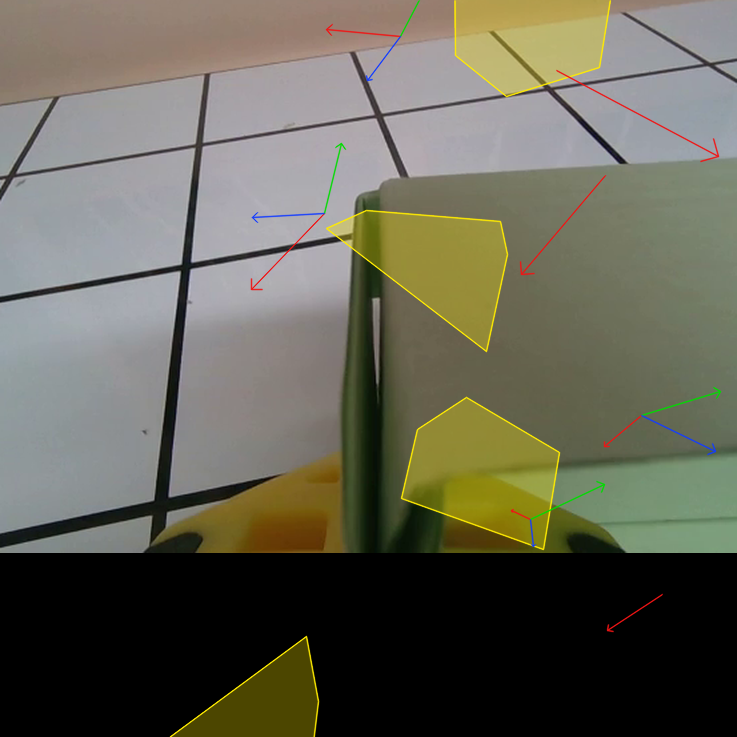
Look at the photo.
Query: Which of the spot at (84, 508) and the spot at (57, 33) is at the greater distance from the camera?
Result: The spot at (57, 33)
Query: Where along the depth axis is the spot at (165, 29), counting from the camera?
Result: 37.0 centimeters
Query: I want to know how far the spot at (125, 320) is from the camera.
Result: 19.6 centimeters
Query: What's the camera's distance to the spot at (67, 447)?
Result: 15.9 centimeters
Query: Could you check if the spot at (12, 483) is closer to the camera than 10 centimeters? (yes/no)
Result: No
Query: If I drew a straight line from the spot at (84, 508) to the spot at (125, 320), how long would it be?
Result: 7.1 centimeters
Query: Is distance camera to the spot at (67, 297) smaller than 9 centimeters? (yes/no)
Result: No
